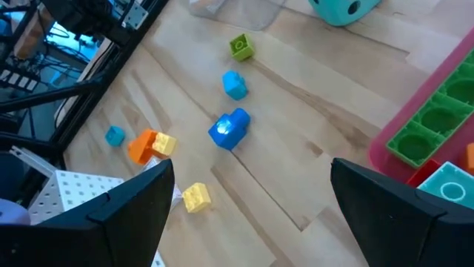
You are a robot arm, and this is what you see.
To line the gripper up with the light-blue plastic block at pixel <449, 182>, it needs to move 147 mm right.
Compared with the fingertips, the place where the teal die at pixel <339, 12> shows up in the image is higher.
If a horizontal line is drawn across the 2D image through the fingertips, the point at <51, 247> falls below it.
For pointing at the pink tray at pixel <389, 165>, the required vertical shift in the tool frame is down.
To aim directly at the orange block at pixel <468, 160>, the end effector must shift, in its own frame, down.
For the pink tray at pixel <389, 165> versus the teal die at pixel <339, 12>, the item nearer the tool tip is the pink tray.
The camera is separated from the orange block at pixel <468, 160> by 193 mm.
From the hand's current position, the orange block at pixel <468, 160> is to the right.
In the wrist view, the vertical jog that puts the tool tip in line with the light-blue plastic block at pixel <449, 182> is 40 mm down.
